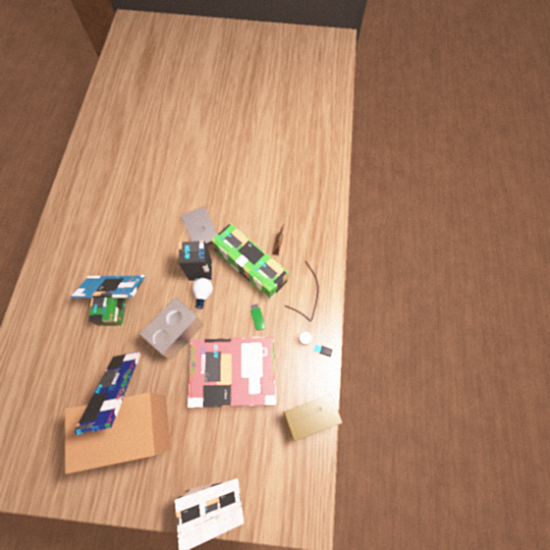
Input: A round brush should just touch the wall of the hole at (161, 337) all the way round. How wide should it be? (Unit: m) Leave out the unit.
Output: 0.027
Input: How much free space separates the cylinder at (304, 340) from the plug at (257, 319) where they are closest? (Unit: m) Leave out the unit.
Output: 0.066
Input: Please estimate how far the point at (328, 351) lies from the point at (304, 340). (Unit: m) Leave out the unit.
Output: 0.049
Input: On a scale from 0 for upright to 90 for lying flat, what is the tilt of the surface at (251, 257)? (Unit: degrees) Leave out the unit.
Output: 90
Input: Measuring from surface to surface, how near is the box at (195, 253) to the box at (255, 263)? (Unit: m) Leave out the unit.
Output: 0.018
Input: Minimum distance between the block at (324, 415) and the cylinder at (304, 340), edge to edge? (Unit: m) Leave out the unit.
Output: 0.094
